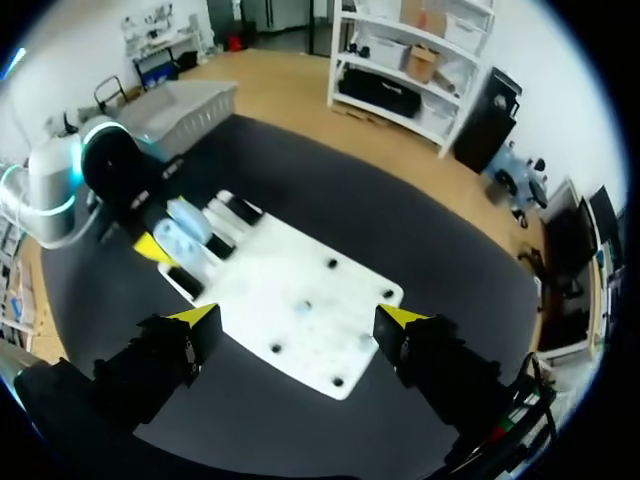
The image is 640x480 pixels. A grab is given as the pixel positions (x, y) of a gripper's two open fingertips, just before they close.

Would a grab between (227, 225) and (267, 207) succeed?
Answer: Yes

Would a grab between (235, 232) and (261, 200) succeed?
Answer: Yes

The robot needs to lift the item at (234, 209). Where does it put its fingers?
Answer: [[236, 226], [255, 203]]

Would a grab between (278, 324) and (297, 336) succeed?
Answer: No

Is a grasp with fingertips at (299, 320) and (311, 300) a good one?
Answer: Yes

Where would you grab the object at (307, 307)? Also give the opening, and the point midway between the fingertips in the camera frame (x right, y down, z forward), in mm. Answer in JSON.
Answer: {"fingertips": [[295, 288], [308, 330]], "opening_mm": 51, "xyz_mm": [-5, 86, 229]}

